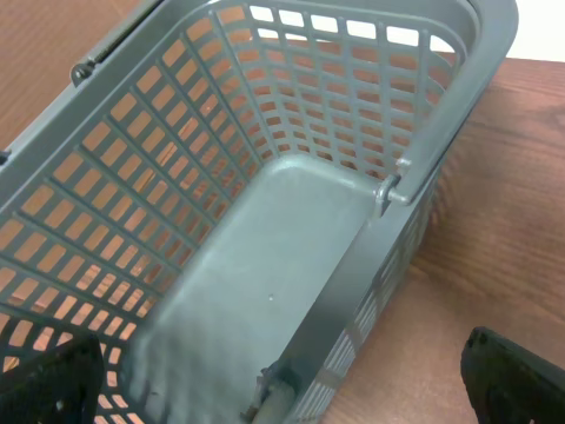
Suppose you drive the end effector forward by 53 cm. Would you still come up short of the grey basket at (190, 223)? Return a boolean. False
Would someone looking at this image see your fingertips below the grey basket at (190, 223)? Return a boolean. True
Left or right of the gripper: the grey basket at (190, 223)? left
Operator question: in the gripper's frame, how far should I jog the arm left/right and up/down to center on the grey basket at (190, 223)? 11.1 cm to the left, 14.4 cm down
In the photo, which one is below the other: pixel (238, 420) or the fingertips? Pixel (238, 420)
